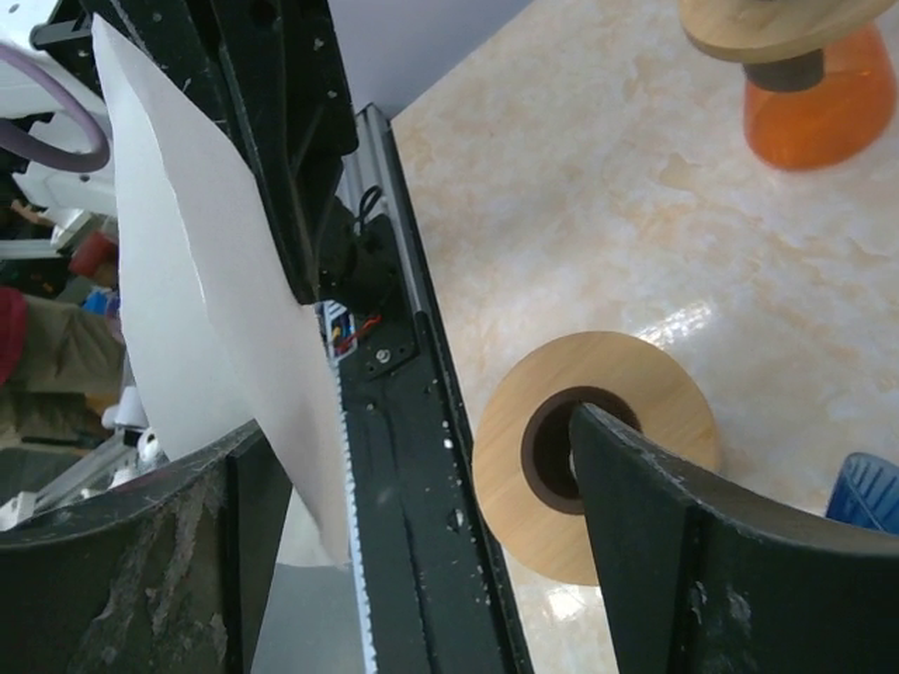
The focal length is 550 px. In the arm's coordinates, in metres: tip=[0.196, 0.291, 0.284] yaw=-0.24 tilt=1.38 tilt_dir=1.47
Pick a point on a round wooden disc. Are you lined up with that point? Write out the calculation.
Round wooden disc: at (544, 537)
Where the gripper would land, going straight down: (677, 531)
Offset right in the picture ≈ -0.030 m
Offset up in the picture ≈ -0.016 m
Picture right, in the arm's axes = (cos(yaw), sin(yaw)) = (cos(-0.24), sin(-0.24)) = (0.971, -0.238)
Picture up, in the arm's axes = (-sin(yaw), cos(yaw)) = (0.238, 0.971)
Move = offset right × picture right + offset up × picture up = -0.030 × (0.971, -0.238) + (-0.016) × (0.238, 0.971) = (-0.033, -0.008) m
New position = tip + move = (0.196, 0.291) + (-0.033, -0.008) = (0.163, 0.283) m
Distance to move = √((-0.033)² + (-0.008)²) = 0.034 m
Lined up (within 0.02 m)? 0.034 ≥ 0.02, so no
